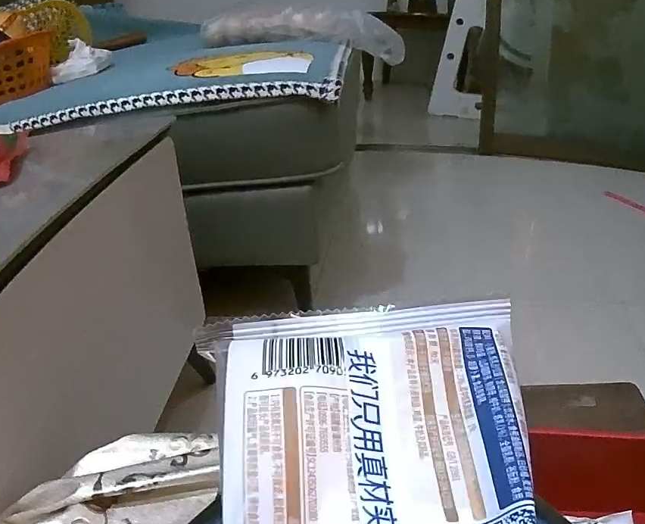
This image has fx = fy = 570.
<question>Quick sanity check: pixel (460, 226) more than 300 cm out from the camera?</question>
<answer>No.</answer>
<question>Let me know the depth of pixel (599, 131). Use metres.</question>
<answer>Approximately 1.650 m.</answer>
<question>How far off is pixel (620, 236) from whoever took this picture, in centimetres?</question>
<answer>Approximately 120.1 cm.</answer>
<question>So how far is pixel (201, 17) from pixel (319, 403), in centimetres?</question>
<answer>Approximately 314.1 cm.</answer>
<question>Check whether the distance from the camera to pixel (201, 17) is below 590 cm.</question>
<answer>Yes.</answer>
